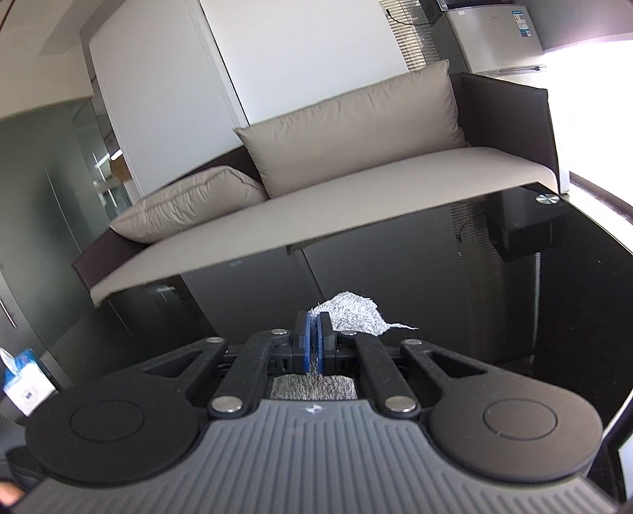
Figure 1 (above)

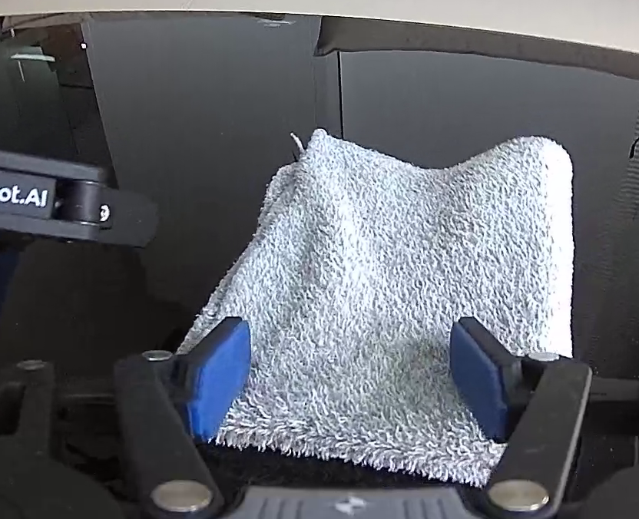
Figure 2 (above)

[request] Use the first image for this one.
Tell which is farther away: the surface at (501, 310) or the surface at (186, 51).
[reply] the surface at (186, 51)
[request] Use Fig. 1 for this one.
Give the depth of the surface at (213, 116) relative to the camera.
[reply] 1671mm
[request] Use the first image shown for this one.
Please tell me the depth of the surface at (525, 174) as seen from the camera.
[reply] 620mm
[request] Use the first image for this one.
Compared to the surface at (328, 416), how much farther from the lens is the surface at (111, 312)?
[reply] 580mm
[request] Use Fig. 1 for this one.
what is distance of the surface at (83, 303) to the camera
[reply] 2509mm
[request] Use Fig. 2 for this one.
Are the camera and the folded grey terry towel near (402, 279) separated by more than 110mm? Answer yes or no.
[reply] yes
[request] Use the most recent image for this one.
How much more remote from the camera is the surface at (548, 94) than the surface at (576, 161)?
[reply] 73mm
